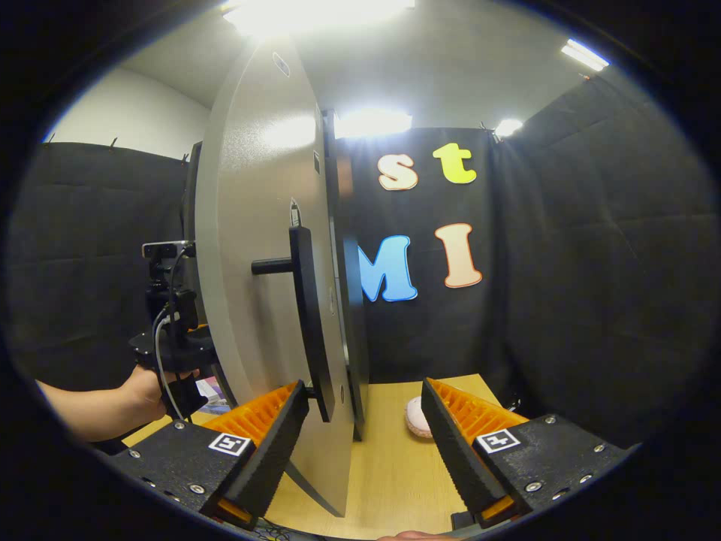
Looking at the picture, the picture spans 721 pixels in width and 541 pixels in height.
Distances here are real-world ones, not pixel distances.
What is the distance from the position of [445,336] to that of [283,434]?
2.852ft

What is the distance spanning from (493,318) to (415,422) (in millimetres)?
591

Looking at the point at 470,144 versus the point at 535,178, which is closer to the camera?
the point at 535,178

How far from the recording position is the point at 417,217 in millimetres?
947

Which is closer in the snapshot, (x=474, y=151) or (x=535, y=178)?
(x=535, y=178)

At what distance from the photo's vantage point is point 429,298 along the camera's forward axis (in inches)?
34.58

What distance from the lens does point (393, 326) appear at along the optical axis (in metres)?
0.871

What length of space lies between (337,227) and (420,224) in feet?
1.984

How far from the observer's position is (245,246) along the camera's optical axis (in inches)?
4.84

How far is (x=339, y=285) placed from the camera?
1.453ft

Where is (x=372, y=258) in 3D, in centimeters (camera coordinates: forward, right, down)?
(93.4, 4.6, -5.5)

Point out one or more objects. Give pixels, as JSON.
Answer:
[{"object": "dark bar handle", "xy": [310, 323]}, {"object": "wooden table", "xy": [391, 481]}]

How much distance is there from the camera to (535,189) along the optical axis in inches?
27.50

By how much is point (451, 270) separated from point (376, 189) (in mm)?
499

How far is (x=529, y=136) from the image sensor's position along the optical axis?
67.1 cm

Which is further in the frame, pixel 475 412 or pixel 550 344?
pixel 550 344

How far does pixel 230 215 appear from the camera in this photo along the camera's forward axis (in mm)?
107

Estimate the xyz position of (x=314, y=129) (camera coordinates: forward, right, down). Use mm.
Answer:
(324, -76, -261)
